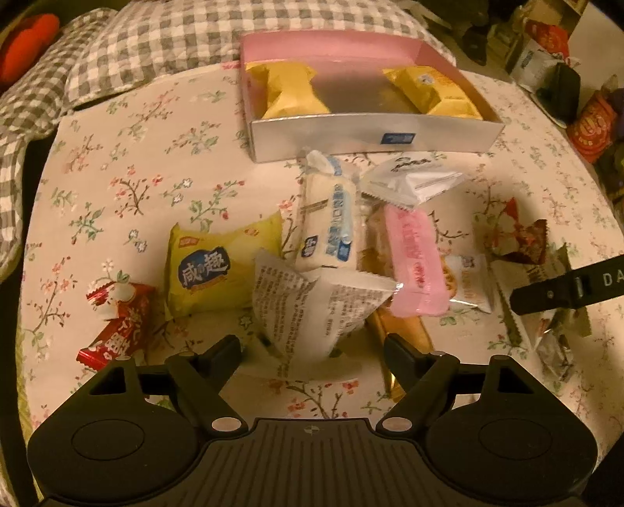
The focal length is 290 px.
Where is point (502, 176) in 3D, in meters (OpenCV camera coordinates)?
(0.205, -0.101, 0.256)

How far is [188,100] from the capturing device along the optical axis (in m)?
0.256

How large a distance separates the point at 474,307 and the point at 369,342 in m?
0.083

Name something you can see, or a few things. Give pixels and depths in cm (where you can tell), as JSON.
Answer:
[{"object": "white-and-blue bar", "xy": [330, 218], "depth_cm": 18.8}, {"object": "red wrapper", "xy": [117, 324], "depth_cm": 13.9}, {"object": "grey checked bedding", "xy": [117, 51]}, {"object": "white printed packet", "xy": [312, 308], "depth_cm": 14.2}, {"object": "silver box", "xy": [374, 135], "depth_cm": 22.4}, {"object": "yellow pouch", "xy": [218, 269], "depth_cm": 16.3}]

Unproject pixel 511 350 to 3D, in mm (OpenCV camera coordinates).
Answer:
(153, 62, 180)

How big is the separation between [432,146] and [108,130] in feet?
1.116

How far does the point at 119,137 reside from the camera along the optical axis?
229mm

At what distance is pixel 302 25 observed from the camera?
281 millimetres

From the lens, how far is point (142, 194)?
0.682ft

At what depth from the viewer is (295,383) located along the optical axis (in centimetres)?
16.7

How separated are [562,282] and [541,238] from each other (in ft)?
0.286

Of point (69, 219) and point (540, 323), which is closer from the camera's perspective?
point (540, 323)

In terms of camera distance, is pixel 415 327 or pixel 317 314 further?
pixel 415 327

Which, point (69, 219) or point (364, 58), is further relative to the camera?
point (364, 58)

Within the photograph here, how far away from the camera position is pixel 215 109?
25.3cm

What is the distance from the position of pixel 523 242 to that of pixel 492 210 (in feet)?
0.195

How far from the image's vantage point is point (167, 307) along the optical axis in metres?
0.166

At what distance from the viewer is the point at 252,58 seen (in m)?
0.293
